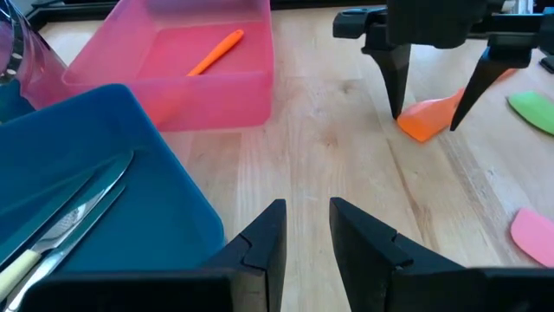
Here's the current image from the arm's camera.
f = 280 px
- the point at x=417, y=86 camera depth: 31.7 cm
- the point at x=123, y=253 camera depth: 20.7 cm
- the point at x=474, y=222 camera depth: 20.9 cm
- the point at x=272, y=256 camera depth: 6.5 cm
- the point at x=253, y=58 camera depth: 36.7 cm
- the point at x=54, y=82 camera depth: 25.3 cm
